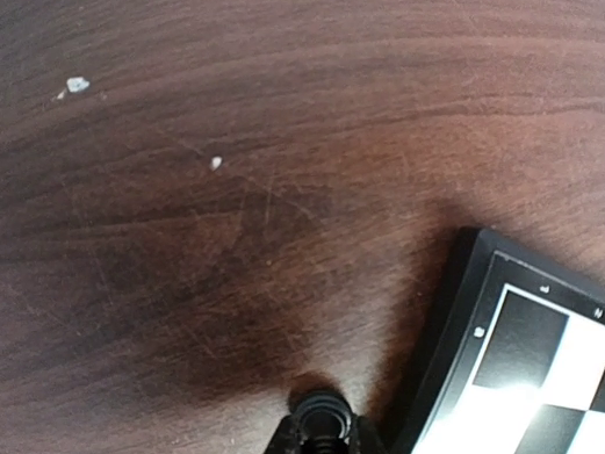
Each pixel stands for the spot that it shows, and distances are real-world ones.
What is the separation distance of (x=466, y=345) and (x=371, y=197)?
0.05 m

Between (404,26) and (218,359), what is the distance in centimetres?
12.5

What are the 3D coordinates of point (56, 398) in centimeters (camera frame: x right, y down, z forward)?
(-8.3, 5.7, 10.5)

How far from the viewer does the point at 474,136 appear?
12.2 centimetres

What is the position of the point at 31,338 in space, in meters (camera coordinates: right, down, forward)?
(-0.089, 0.036, 0.105)

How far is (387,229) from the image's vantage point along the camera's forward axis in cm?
11.8

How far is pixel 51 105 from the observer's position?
0.11 metres

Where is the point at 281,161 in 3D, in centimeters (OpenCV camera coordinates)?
(-0.6, -1.9, 11.5)

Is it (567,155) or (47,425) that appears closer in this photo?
(47,425)

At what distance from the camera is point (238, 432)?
4.43 inches

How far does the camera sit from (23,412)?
103mm

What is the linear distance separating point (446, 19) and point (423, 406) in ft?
0.43

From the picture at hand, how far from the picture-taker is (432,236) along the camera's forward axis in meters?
0.12

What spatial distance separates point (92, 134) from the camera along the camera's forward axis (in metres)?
0.11

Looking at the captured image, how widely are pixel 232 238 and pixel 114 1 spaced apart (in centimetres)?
9.1

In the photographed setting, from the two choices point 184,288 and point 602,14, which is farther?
point 602,14

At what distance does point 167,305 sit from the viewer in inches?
4.35

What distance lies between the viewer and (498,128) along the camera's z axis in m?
0.12

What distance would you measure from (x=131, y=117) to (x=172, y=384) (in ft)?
0.27

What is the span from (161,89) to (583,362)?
171 mm

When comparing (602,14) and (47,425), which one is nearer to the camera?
(47,425)
